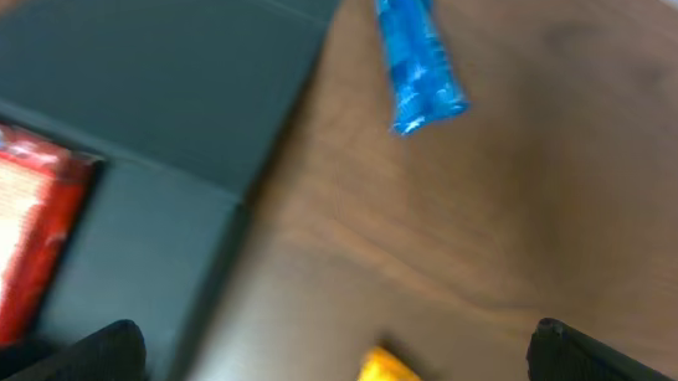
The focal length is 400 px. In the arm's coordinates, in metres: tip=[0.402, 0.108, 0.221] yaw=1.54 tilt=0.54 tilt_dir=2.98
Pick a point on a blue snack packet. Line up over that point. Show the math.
Blue snack packet: at (429, 93)
Going straight down, the gripper lands at: (308, 277)
Offset right in the picture ≈ 0.089 m
Offset up in the picture ≈ 0.141 m
Picture right, in the arm's axes = (cos(yaw), sin(yaw)) = (cos(1.54), sin(1.54)) = (0.031, 1.000)
Picture up, in the arm's axes = (-sin(yaw), cos(yaw)) = (-1.000, 0.031)
Move = offset right · picture right + offset up · picture up = 0.089 · (0.031, 1.000) + 0.141 · (-1.000, 0.031) = (-0.138, 0.093) m
Goal = tip + move = (0.402, 0.108) + (-0.138, 0.093) = (0.264, 0.201) m
Distance to move = √((-0.138)² + 0.093²) = 0.166 m
Already lined up (within 0.02 m)? 0.166 ≥ 0.02, so no
